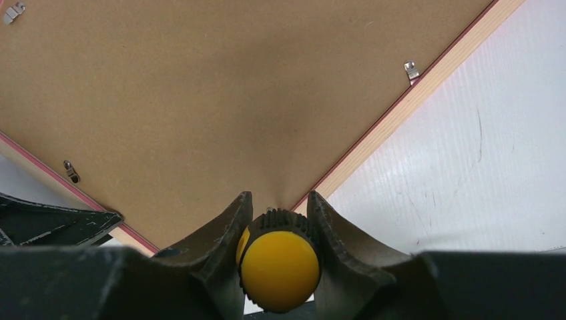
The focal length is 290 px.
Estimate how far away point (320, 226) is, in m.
0.10
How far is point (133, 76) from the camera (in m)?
0.25
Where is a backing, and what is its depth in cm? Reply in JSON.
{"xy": [233, 87], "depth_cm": 24.9}
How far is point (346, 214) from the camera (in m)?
0.28
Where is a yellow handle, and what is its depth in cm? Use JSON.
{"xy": [280, 270], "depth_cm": 8.8}
